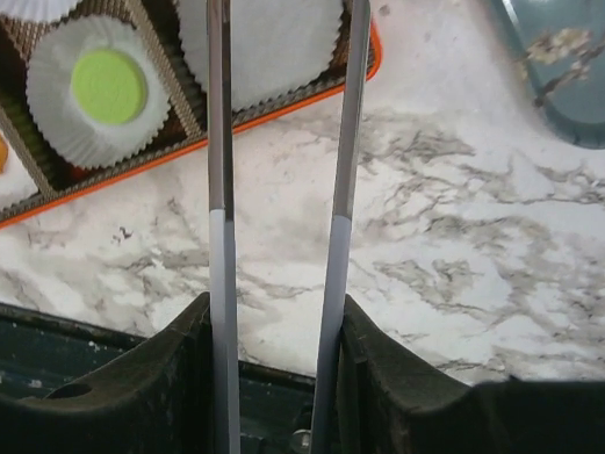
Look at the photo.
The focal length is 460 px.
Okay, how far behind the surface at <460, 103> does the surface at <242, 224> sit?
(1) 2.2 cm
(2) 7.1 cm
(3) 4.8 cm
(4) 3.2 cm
3
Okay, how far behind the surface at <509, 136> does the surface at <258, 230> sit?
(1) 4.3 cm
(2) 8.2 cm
1
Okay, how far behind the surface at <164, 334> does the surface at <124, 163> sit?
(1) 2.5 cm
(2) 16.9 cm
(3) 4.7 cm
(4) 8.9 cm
2
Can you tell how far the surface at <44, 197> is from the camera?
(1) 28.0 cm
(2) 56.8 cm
1
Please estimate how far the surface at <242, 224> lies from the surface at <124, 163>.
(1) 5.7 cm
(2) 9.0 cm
2
